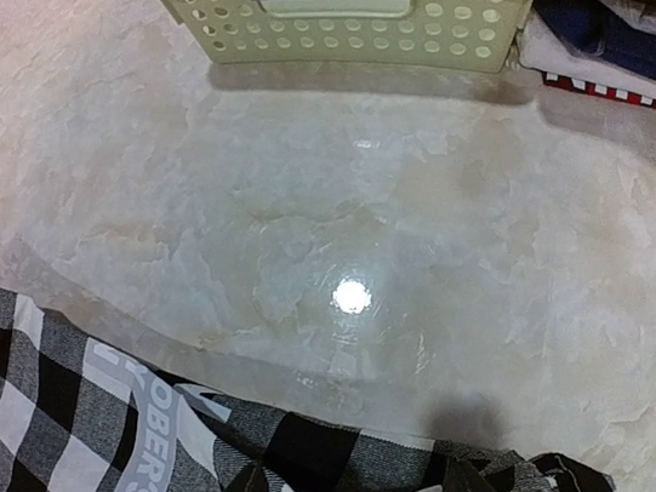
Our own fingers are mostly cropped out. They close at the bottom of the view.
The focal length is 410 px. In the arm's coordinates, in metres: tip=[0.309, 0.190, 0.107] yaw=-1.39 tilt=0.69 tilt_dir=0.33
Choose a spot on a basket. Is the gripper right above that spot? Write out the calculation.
Basket: at (448, 23)
Spot straight below the gripper: (378, 433)
Gap right in the picture: about 0.047 m
Gap up in the picture: about 0.200 m
Picture right, in the arm's axes = (cos(yaw), sin(yaw)) = (cos(-1.39), sin(-1.39)) = (0.180, -0.984)
Picture up, in the arm's axes = (-sin(yaw), cos(yaw)) = (0.984, 0.180)
Move = gap right * picture right + gap up * picture up = 0.047 * (0.180, -0.984) + 0.200 * (0.984, 0.180) = (0.205, -0.010) m
Goal = tip + move = (0.309, 0.190) + (0.205, -0.010) = (0.514, 0.180) m
Distance to move = sqrt(0.205^2 + (-0.010)^2) = 0.205 m
Lined up (within 0.02 m)? 0.205 >= 0.02, so no
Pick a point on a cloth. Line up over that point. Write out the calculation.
Cloth: at (97, 456)
Spot straight below the gripper: (378, 433)
Gap right in the picture: about -0.148 m
Gap up in the picture: about -0.023 m
Picture right, in the arm's axes = (cos(yaw), sin(yaw)) = (cos(-1.39), sin(-1.39)) = (0.180, -0.984)
Picture up, in the arm's axes = (-sin(yaw), cos(yaw)) = (0.984, 0.180)
Move = gap right * picture right + gap up * picture up = -0.148 * (0.180, -0.984) + (-0.023) * (0.984, 0.180) = (-0.049, 0.141) m
Goal = tip + move = (0.309, 0.190) + (-0.049, 0.141) = (0.260, 0.331) m
Distance to move = sqrt((-0.049)^2 + 0.141^2) = 0.149 m
Lined up already (within 0.02 m)? 0.149 >= 0.02, so no
